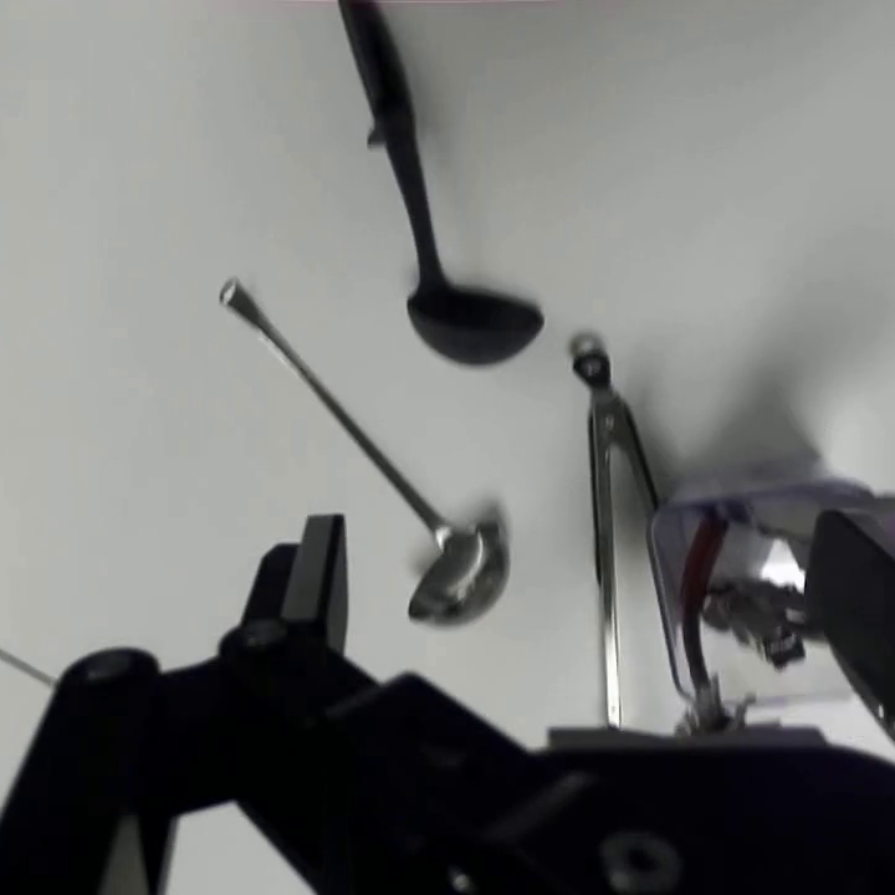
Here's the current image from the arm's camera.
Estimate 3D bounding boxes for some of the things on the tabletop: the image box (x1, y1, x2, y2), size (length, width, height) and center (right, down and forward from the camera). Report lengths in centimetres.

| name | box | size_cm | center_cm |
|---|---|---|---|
| metal tongs | [571, 334, 659, 728] | [27.2, 4.6, 2.8] | [11.8, 6.0, 58.4] |
| metal ladle | [220, 280, 508, 626] | [29.2, 7.7, 7.1] | [-5.3, -1.3, 60.5] |

